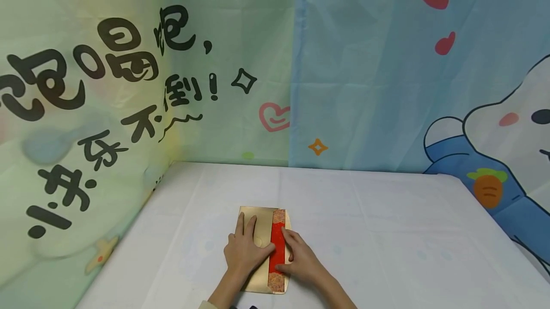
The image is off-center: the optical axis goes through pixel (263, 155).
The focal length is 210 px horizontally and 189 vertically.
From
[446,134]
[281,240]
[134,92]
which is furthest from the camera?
[446,134]

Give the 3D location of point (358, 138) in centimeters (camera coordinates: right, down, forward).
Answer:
(29.3, -5.8, 66.1)

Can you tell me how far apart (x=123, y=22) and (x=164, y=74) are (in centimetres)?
14.5

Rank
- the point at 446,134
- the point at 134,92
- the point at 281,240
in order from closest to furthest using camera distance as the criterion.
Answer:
the point at 134,92 < the point at 281,240 < the point at 446,134

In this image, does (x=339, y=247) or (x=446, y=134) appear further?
(x=446, y=134)

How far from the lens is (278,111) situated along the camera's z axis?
63.2 cm

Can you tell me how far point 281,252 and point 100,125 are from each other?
20.36 inches

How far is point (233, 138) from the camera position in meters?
0.729

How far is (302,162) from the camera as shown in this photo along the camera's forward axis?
75.8cm

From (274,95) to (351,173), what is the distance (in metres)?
0.409

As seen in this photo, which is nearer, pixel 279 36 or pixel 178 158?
pixel 279 36

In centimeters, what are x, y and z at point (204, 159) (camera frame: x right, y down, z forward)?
(-22.3, 2.0, 79.8)

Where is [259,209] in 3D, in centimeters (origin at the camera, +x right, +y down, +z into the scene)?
(-1.2, 17.0, 59.7)

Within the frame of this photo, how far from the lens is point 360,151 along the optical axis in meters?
0.701

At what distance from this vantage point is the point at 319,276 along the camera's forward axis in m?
0.419

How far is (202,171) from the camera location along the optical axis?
2.508 feet

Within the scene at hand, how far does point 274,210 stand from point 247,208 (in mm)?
76

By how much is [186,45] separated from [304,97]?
0.331 m

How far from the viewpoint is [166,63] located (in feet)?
1.737

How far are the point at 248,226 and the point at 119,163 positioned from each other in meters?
0.368

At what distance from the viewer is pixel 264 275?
0.476 meters

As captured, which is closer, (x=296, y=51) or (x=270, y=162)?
(x=296, y=51)

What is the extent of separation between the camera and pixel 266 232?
544 millimetres
